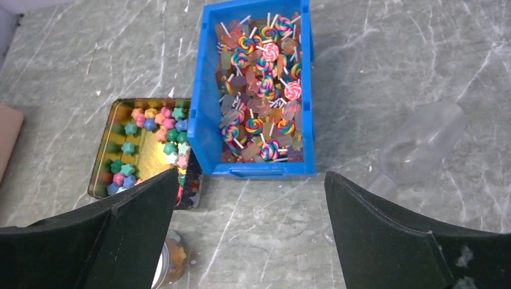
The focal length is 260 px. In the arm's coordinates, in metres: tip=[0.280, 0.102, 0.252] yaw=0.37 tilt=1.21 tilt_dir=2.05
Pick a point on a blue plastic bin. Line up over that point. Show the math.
Blue plastic bin: at (224, 12)
Going straight down, the gripper lands at: (304, 209)
Error right in the image ≈ -0.085 m
Error up in the image ≈ 0.268 m
Image right, in the arm's axes = (cos(yaw), sin(yaw)) = (cos(0.37), sin(0.37)) = (0.932, 0.362)
Image up, in the arm's axes = (-sin(yaw), cos(yaw)) = (-0.362, 0.932)
Move = error right · image right + error up · image up = -0.085 · (0.932, 0.362) + 0.268 · (-0.362, 0.932) = (-0.176, 0.219) m
Target = tip + move = (0.280, 0.102) + (-0.176, 0.219) = (0.104, 0.321) m
Distance to move = √((-0.176)² + 0.219²) = 0.281 m
Already lined up (within 0.02 m)? 0.281 ≥ 0.02, so no
